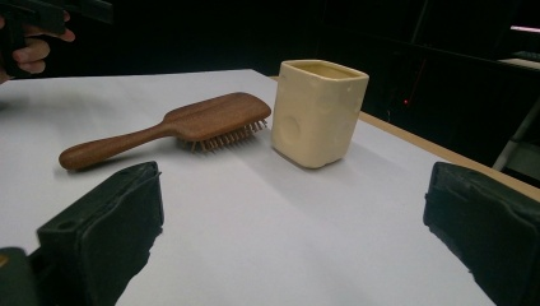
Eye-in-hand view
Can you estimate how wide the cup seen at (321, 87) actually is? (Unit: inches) Close to 3.8 inches.
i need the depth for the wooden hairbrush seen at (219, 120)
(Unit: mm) About 320 millimeters from the camera.
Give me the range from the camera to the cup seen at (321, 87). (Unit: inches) It's about 10.7 inches away.
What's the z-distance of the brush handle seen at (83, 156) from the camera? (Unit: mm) 263 millimeters from the camera.
